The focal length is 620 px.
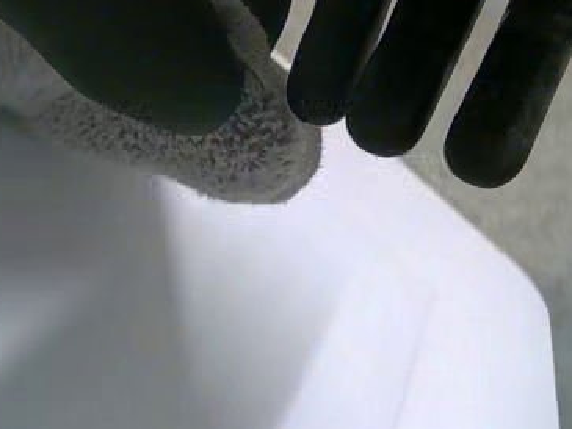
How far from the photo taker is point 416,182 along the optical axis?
1.993 ft

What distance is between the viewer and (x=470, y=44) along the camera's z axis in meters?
0.566

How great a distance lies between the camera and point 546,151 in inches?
22.74

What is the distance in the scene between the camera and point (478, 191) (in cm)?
61.5

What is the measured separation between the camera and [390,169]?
1.941 ft

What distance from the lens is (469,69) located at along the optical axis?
1.886 ft
